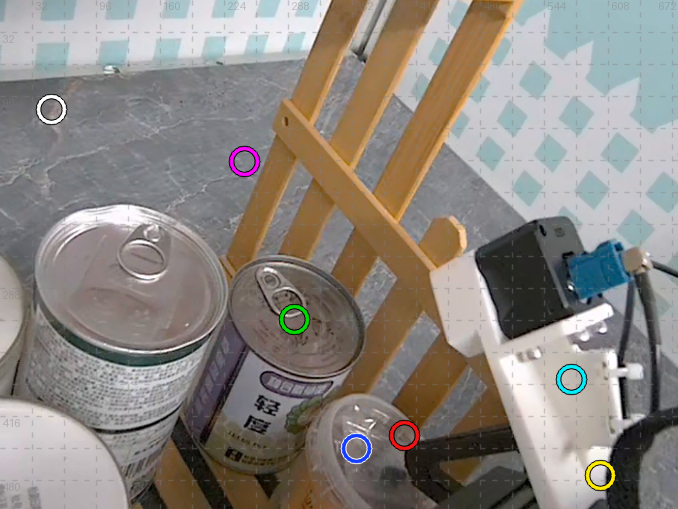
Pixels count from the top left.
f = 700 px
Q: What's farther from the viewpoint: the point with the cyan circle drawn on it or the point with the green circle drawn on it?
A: point with the green circle drawn on it
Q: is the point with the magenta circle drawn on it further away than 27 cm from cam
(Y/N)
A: Y.
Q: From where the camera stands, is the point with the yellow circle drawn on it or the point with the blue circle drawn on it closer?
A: point with the yellow circle drawn on it
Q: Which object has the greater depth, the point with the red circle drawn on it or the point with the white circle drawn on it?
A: point with the white circle drawn on it
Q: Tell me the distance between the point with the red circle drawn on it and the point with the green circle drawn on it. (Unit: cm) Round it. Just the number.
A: 8
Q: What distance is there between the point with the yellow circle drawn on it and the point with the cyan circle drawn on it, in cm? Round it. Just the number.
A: 3
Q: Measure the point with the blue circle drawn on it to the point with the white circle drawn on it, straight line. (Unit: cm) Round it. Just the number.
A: 38
